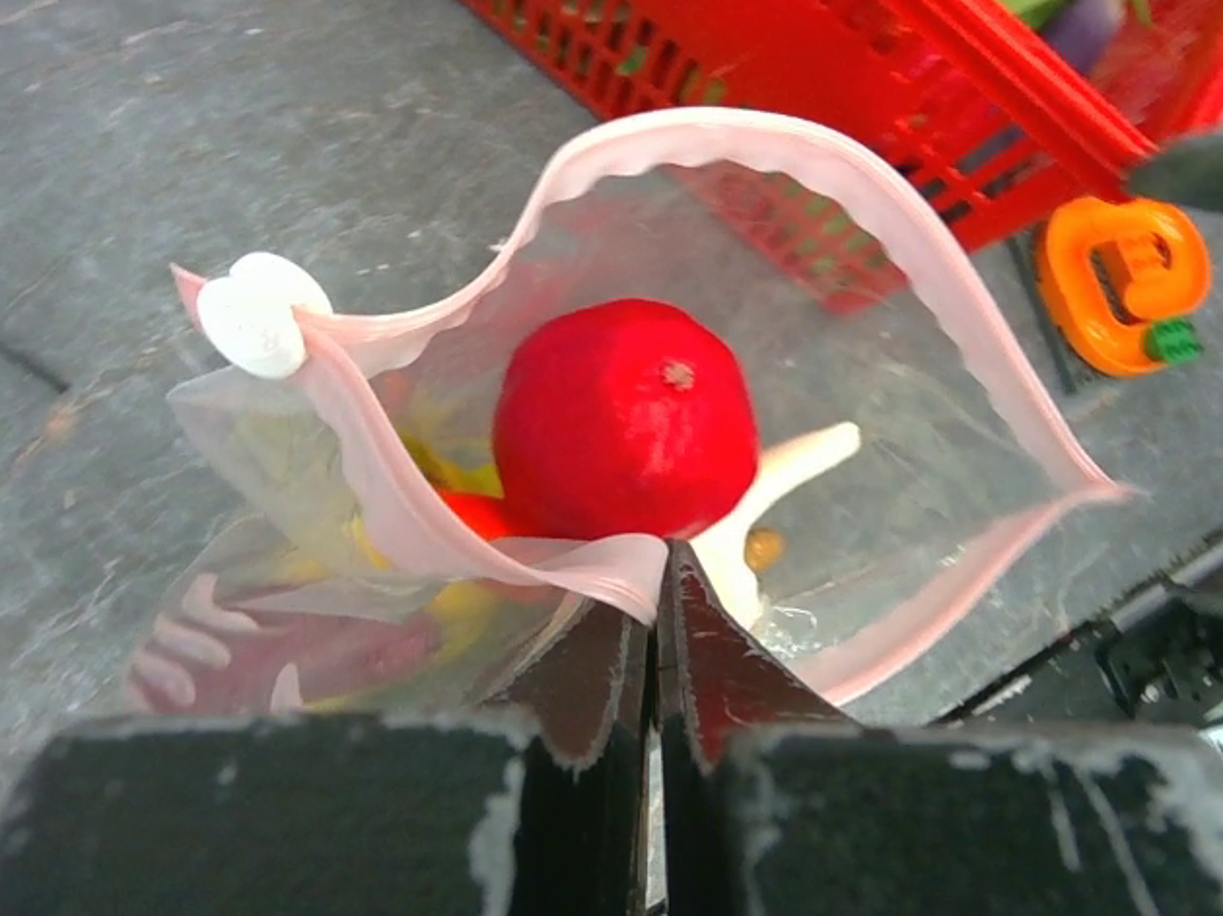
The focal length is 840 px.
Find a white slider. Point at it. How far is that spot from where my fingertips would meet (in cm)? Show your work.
Where the fingertips would meet: pixel (655, 557), depth ≈ 14.9 cm
White slider: pixel (249, 298), depth ≈ 11.4 cm
Ahead = object depth - fingertip depth = 11.4 - 14.9 = -3.5 cm
Right of the fingertips ≈ -5.5 cm
Down from the fingertips ≈ -3.9 cm
Straight-line distance = √(ahead² + right² + down²) = √((-3.5)² + (-5.5)² + (-3.9)²) = 7.6 cm
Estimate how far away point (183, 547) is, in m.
0.391
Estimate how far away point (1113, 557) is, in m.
0.550
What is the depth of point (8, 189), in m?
0.405
